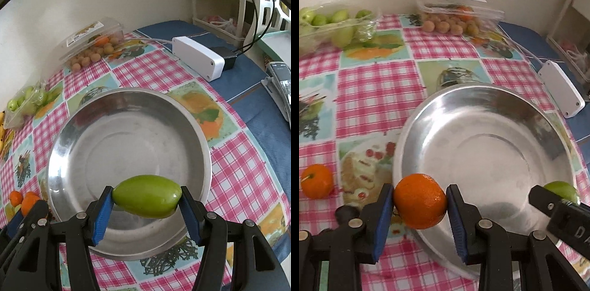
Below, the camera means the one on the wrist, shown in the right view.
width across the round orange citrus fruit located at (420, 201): 1 inch.
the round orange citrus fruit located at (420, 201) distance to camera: 4 inches.
